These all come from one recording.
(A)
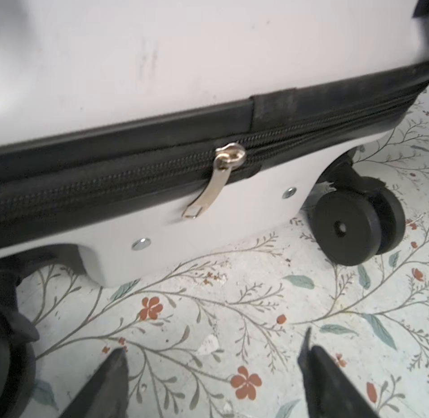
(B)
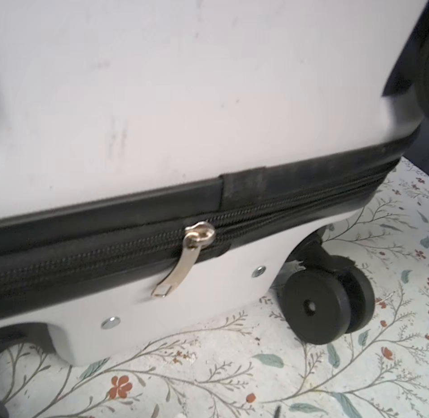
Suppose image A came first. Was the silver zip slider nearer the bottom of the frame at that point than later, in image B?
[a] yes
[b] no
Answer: [b]
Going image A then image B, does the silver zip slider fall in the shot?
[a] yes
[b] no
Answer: [a]
